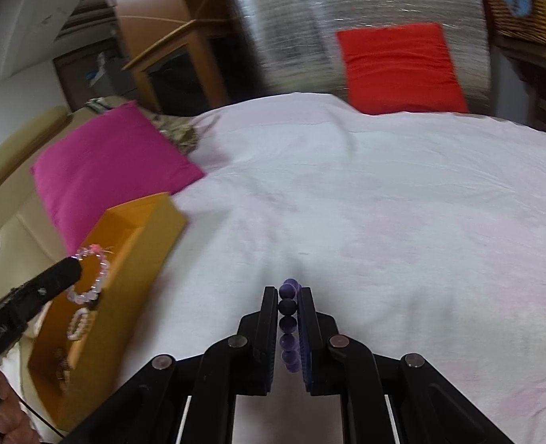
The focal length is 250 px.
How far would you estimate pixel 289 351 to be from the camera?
111 millimetres

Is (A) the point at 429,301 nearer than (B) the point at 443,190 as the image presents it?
Yes

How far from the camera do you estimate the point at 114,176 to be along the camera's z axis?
0.457 meters

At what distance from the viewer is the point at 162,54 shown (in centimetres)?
75.0

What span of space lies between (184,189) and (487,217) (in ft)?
1.820

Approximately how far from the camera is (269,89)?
98.3 cm

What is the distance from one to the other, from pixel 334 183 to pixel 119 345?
364mm

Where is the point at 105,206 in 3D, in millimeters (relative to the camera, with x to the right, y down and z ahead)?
(-358, -36, 434)

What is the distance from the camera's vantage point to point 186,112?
94.6 centimetres

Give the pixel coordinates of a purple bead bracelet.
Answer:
(289,328)

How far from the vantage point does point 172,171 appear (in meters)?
0.528

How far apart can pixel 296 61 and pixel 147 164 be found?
29.19 inches

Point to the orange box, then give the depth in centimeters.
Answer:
(148,228), 30.4 centimeters

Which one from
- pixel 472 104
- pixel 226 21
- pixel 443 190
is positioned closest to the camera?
pixel 443 190

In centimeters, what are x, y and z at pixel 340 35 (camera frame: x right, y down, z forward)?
(24.1, -69.5, 69.0)

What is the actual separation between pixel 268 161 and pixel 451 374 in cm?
46.8

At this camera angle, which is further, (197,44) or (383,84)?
(197,44)

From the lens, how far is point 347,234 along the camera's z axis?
26.5 centimetres

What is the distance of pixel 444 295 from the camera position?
0.168 m
